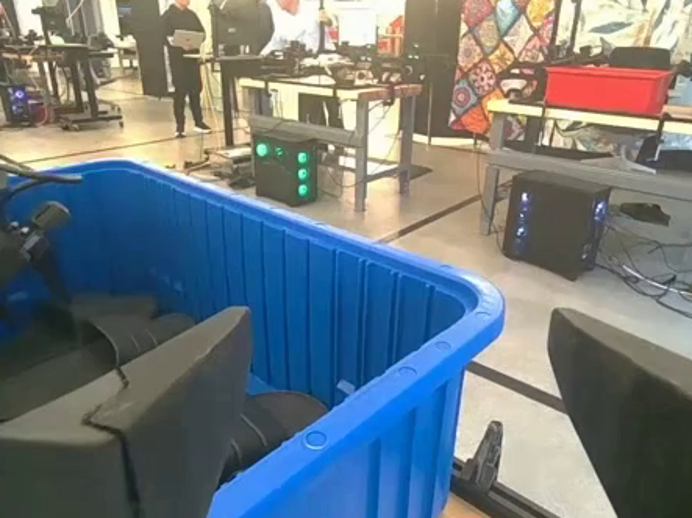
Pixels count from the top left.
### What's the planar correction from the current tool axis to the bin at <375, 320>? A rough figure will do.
right by 6 millimeters and down by 132 millimeters

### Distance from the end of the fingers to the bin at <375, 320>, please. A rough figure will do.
291 millimeters

